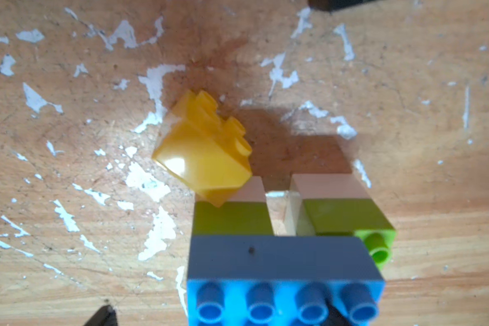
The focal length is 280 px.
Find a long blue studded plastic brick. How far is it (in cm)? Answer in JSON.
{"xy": [261, 281], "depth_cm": 8.9}
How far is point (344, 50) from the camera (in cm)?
11.3
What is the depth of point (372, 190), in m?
0.147
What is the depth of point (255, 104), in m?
0.122
